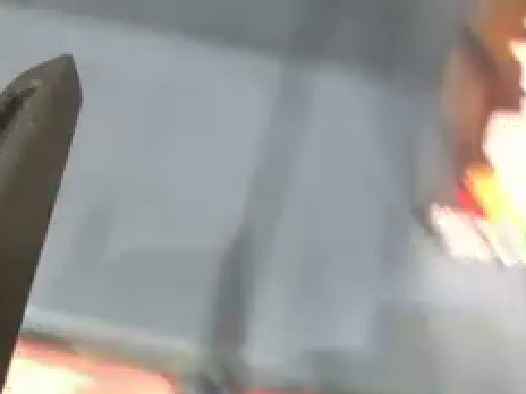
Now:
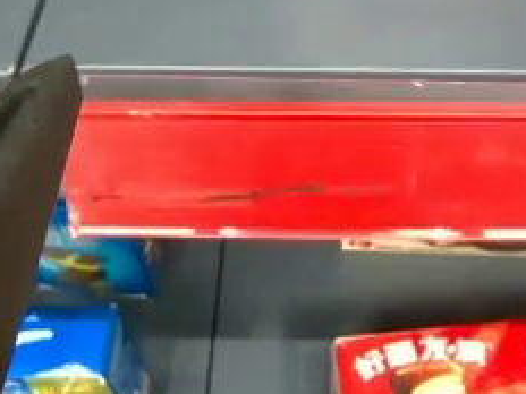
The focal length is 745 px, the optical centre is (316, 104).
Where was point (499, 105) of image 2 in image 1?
out of view
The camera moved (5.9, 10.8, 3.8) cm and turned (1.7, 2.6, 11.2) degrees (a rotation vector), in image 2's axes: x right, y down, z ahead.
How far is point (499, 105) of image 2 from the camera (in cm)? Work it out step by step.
In image 1: out of view, so can't triangulate
Estimated depth ≈ 20.0 cm
